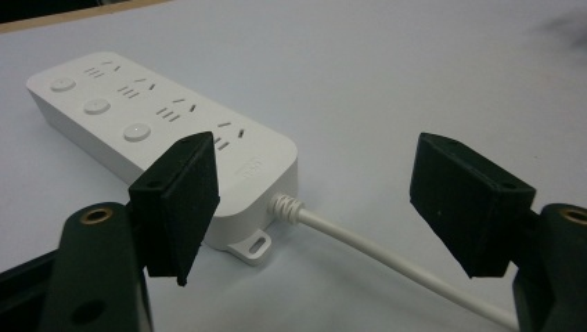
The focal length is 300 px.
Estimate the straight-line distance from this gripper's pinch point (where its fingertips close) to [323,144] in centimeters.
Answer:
11.7

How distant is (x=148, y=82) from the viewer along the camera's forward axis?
21.4 centimetres

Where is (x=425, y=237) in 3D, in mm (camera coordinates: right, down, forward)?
(75, 40, 170)

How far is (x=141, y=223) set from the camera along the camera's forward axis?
0.073 m

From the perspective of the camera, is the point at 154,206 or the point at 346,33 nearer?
the point at 154,206

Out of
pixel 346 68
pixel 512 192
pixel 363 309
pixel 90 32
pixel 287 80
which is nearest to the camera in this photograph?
pixel 512 192

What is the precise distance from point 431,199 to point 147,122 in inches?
6.43

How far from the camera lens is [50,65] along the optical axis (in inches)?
11.37

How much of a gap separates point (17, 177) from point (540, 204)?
1.093ft

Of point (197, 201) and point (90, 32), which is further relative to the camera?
point (90, 32)

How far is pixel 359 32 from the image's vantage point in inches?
14.66

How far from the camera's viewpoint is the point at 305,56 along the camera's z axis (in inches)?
12.65

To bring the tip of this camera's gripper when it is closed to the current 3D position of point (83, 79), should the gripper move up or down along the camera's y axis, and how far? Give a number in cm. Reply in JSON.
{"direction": "up", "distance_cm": 5.8}

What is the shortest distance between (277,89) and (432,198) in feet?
0.670

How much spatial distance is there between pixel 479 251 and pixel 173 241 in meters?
0.079

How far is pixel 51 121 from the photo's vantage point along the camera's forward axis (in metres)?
0.215

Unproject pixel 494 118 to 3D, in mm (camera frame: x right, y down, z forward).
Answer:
(169, -40, 250)

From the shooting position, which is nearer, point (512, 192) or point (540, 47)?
point (512, 192)

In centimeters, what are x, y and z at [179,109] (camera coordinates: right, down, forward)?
(-7.3, -3.6, 19.2)

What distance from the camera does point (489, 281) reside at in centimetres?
15.3

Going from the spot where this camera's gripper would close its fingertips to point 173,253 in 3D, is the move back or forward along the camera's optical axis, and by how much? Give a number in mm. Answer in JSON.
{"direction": "back", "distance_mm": 32}

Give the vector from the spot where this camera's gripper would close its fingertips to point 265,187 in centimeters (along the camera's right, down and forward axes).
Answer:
(-1.9, 1.5, 4.3)

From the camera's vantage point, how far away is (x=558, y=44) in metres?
0.360

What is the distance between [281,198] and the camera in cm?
15.6

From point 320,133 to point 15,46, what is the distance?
13.24 inches

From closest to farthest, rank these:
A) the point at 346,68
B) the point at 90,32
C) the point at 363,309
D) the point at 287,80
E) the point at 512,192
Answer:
the point at 512,192 < the point at 363,309 < the point at 287,80 < the point at 346,68 < the point at 90,32

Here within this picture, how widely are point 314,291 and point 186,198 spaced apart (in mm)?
94
